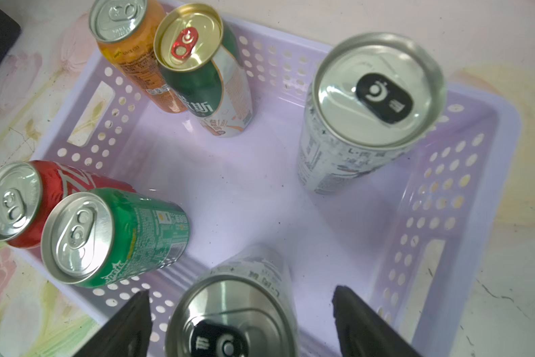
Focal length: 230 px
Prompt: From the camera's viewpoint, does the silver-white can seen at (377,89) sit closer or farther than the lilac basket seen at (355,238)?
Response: closer

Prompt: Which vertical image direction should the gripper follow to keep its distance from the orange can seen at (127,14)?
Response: down

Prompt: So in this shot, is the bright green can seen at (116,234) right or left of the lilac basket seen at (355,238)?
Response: left

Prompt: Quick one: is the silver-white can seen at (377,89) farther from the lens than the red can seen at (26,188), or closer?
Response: closer

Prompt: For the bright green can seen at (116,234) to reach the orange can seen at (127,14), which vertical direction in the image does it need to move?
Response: up

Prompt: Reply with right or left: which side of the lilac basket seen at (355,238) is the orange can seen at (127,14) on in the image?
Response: left

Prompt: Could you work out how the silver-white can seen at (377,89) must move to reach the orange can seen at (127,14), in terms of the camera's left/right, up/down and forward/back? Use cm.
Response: left 15.4 centimeters, then up 8.5 centimeters, then forward 8.2 centimeters

